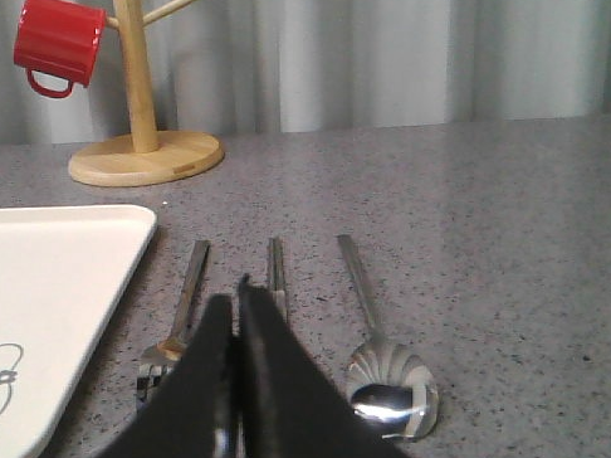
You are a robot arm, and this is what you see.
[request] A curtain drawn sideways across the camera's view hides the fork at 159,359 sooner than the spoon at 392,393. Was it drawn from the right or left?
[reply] left
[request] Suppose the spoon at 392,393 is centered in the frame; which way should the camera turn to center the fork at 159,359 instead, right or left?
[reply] left
